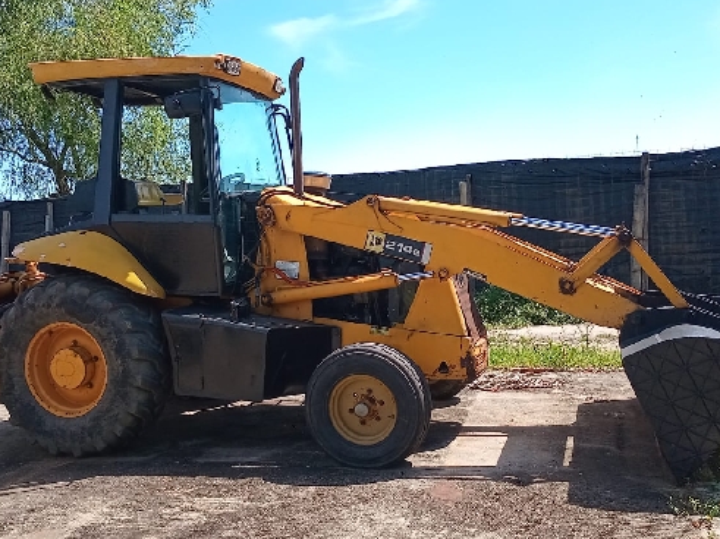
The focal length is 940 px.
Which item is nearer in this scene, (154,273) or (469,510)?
(469,510)

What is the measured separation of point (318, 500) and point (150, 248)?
2.40 m

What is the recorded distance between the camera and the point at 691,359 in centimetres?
521

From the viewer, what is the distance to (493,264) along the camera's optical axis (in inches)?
248

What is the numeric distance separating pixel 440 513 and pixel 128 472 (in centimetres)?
226

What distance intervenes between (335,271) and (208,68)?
1.74 metres

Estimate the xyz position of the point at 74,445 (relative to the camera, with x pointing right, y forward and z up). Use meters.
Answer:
(-1.98, 6.47, -1.23)

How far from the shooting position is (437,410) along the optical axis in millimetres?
7663

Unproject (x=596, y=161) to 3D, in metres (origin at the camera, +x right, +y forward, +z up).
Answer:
(3.40, 13.59, 1.55)

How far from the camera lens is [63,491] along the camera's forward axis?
5.70 metres

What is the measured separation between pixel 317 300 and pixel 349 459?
1.32 meters

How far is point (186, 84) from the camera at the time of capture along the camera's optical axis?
6.61 meters

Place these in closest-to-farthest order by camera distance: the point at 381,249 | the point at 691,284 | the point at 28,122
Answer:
the point at 381,249 → the point at 691,284 → the point at 28,122

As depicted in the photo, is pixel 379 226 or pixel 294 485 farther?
pixel 379 226

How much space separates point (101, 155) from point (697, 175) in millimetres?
9092

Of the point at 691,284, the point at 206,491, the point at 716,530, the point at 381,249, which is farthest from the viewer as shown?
the point at 691,284

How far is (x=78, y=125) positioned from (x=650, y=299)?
14606 millimetres

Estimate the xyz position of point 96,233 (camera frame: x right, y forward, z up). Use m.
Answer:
(-1.90, 6.72, 0.26)

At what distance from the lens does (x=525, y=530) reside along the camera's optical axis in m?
4.63

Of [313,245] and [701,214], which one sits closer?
[313,245]

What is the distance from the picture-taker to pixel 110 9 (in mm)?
18974

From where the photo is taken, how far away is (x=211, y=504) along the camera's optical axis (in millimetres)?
5330

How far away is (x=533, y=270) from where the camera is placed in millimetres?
6213
